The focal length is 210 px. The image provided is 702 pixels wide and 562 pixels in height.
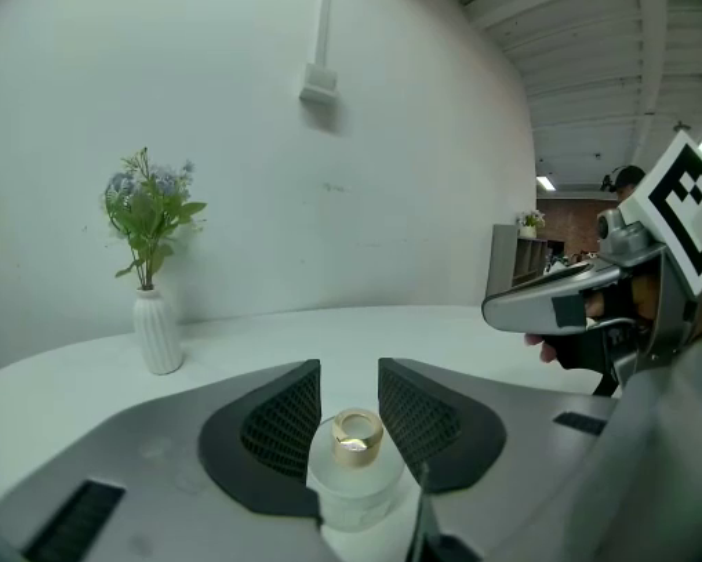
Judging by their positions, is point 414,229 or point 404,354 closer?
point 404,354

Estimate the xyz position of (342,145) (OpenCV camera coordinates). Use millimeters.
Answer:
(-19, -341, 461)

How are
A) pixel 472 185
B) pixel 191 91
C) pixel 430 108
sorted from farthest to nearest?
pixel 472 185
pixel 430 108
pixel 191 91

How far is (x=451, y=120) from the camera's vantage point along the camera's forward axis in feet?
2.081

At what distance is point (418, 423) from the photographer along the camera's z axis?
3.50 inches

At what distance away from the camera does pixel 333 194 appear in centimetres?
48.0

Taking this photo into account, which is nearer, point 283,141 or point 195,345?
point 195,345

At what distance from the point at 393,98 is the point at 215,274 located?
695 mm

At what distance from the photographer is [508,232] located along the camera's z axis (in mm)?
853

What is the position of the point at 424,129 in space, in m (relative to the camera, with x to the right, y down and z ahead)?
(0.252, -0.504, 0.575)

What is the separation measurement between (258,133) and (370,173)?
29.9cm

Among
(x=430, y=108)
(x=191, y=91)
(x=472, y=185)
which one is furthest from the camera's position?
(x=472, y=185)

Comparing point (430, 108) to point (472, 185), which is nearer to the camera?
point (430, 108)

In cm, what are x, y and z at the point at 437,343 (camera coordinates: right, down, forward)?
(16.7, 12.1, 38.3)

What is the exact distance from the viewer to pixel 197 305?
1.259 feet

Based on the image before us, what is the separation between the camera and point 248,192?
15.16 inches

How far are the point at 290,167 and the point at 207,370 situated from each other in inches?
16.72

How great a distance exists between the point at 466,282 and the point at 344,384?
793mm

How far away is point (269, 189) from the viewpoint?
40.5 centimetres

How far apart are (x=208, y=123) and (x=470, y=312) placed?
2.532ft

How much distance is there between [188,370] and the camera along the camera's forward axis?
0.813 ft

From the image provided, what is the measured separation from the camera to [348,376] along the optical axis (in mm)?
291

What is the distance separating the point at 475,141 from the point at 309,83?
0.775m
